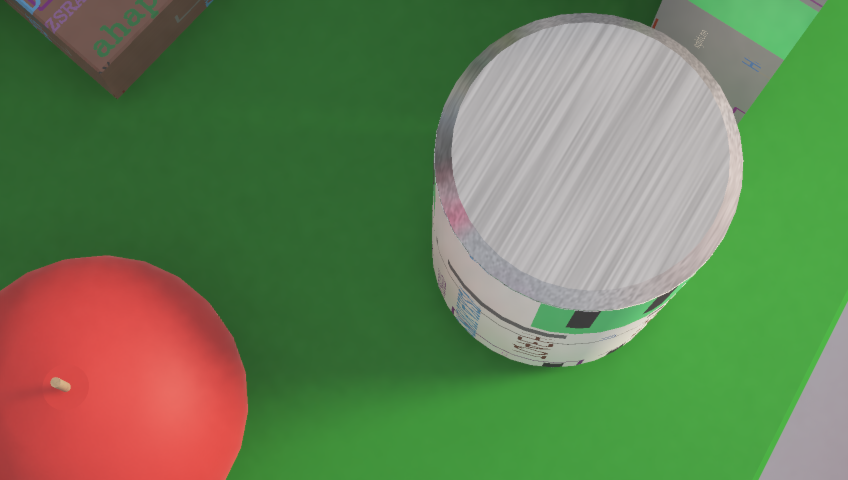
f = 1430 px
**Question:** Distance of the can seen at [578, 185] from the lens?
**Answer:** About 336 mm

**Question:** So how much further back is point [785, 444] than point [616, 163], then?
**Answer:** About 819 mm

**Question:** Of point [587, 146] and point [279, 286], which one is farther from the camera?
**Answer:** Point [279, 286]

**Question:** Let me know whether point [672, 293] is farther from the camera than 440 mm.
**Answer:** Nope

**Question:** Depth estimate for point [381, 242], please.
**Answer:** About 446 mm

